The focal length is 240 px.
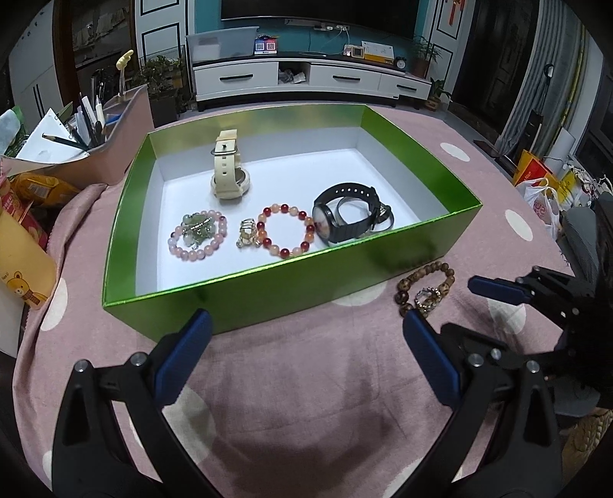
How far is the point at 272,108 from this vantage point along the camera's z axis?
23.4 centimetres

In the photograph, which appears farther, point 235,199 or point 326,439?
point 235,199

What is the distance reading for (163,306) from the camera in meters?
0.101

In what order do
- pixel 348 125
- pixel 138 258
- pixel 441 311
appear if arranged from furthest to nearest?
pixel 348 125 → pixel 441 311 → pixel 138 258

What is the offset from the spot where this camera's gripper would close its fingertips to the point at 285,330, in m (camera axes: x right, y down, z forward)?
(-0.015, 0.028, 0.031)

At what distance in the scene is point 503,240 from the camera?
24.1cm

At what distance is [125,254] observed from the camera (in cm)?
12.3

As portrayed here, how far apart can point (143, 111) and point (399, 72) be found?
2.007 metres

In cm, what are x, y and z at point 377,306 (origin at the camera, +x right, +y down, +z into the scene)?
(5.8, 5.1, 17.9)

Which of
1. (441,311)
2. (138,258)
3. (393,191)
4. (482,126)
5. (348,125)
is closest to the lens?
(138,258)

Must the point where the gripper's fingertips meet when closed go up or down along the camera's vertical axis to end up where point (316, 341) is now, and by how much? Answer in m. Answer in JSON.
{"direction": "down", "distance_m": 0.036}

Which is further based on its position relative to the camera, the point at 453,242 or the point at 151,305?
the point at 453,242

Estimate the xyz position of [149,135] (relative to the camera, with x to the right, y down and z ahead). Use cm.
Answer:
(-17.2, -11.8, 19.5)

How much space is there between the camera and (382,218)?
23.2 cm

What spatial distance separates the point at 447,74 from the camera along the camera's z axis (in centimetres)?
176.0

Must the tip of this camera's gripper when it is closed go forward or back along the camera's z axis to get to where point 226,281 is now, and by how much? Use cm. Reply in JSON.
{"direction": "back", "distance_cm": 2.7}

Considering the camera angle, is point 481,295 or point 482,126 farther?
point 482,126

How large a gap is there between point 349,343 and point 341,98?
1.981 m

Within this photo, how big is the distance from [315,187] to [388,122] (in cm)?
11.9

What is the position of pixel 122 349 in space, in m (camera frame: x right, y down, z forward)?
(-0.147, 0.085, 0.131)

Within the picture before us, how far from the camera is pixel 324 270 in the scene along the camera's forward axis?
13.0 centimetres

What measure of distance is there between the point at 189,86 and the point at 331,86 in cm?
109.4

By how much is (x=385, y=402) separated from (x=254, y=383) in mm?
93

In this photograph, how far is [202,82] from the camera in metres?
1.242

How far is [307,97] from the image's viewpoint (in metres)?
1.601

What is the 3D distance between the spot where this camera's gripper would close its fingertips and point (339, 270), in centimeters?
2.8

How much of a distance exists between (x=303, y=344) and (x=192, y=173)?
0.233 metres
